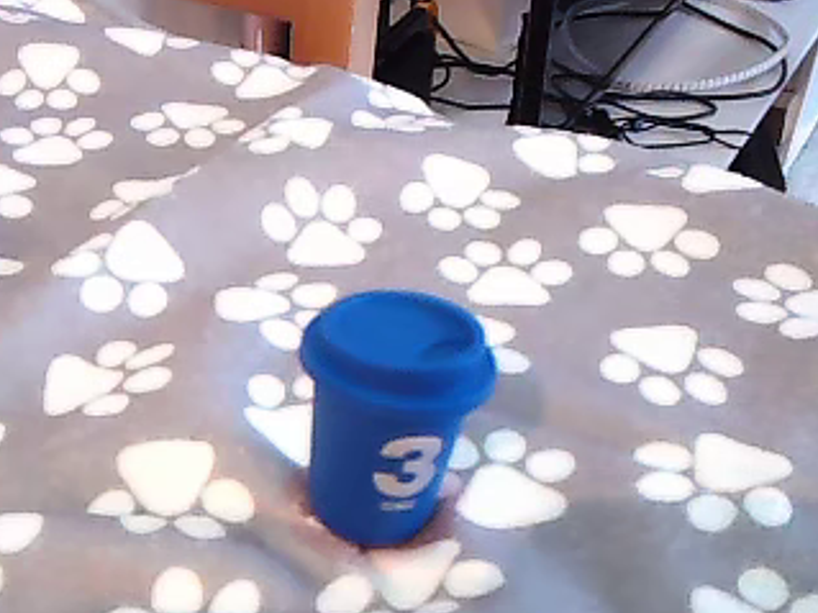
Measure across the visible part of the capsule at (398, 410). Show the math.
Physical size ≈ 4.9 cm
Edges: (398, 291), (398, 545)
Apparent size = 545 − 291 = 254 px
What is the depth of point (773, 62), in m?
1.149
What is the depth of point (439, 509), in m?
0.233
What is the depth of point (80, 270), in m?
0.285
